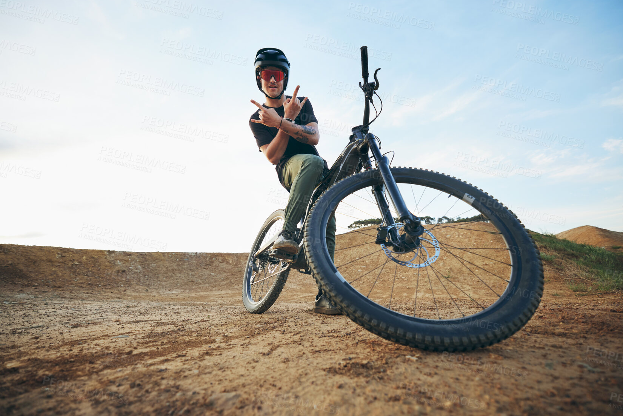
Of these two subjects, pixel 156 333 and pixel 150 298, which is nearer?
pixel 156 333

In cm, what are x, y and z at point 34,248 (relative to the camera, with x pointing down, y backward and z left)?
(141, -980, 960)

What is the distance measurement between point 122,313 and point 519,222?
4314 mm

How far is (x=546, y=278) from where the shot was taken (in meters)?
6.34

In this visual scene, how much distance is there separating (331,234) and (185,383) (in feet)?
6.42

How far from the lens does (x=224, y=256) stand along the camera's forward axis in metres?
12.6

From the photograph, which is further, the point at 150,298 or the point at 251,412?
the point at 150,298

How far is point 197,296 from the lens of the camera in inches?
300

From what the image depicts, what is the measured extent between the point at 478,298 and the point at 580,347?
396 centimetres

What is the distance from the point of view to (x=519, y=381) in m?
1.01

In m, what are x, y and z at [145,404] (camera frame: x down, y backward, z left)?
(0.68, -0.98, 0.58)

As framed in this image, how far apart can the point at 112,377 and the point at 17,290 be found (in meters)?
9.27

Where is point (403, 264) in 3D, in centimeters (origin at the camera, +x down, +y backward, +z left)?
(38, -188, -62)

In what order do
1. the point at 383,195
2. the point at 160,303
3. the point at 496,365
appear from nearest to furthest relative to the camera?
the point at 496,365
the point at 383,195
the point at 160,303

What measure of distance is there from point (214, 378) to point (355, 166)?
187 centimetres

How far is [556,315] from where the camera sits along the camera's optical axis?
2087 millimetres

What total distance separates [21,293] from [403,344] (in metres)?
9.48

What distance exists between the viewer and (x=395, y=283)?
7294mm

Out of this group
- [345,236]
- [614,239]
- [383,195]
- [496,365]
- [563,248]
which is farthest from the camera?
[614,239]

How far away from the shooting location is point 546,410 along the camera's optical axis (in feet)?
2.73

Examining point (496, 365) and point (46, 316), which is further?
point (46, 316)

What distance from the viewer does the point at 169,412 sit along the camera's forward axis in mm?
928

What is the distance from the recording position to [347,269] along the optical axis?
28.0 ft
